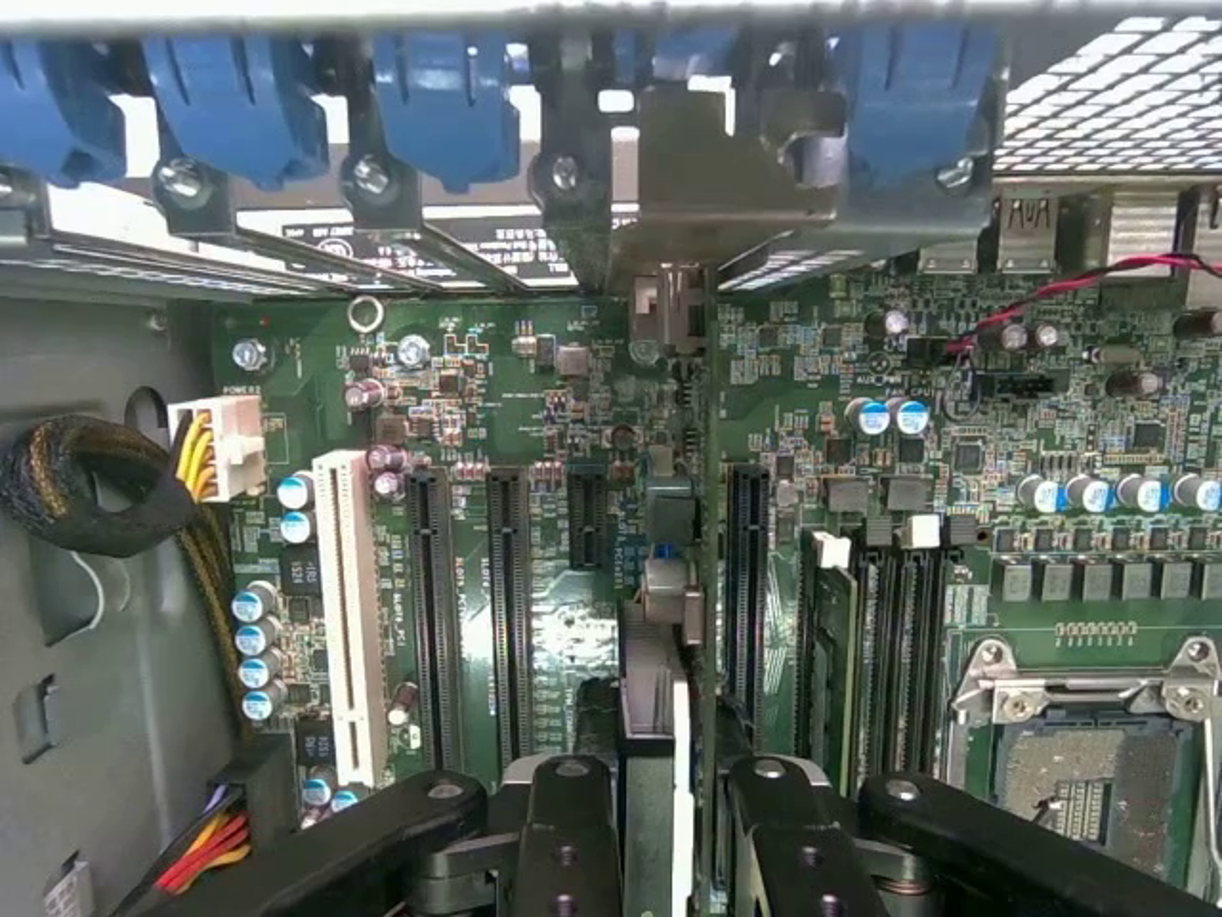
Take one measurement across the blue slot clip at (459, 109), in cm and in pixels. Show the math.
Real size: about 1.2 cm
Edges: (382, 117), (513, 105)
Apparent size = sqrt((513 - 382)^2 + (117 - 105)^2) = 132 px
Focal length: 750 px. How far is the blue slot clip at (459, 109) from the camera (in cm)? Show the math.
Depth = focal length * real size / apparent size = 750 * 1.2 / 132 = 6.8 cm
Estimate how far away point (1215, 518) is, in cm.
19.5
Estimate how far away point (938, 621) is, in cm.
19.8
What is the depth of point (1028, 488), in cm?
19.3
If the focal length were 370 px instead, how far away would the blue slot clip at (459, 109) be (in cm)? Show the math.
Depth = focal length * real size / apparent size = 370 * 1.2 / 132 = 3.4 cm
